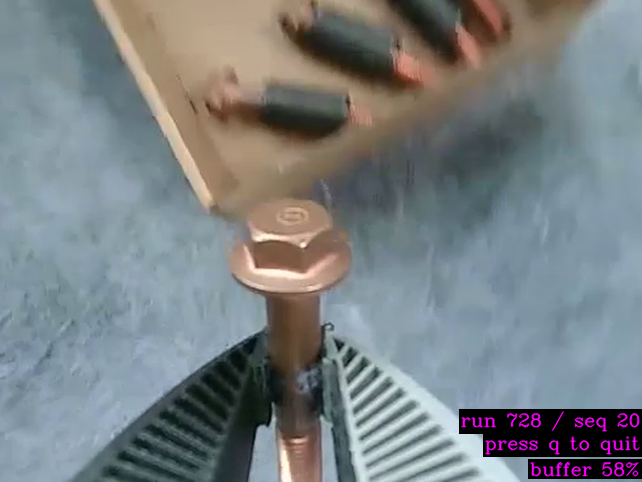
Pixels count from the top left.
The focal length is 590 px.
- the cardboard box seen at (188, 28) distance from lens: 26 cm
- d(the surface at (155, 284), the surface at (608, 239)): 19 cm
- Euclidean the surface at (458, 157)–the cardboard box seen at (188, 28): 13 cm
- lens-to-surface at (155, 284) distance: 26 cm
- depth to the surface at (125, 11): 23 cm
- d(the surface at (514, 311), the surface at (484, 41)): 11 cm
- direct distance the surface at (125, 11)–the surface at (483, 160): 15 cm
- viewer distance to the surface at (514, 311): 23 cm
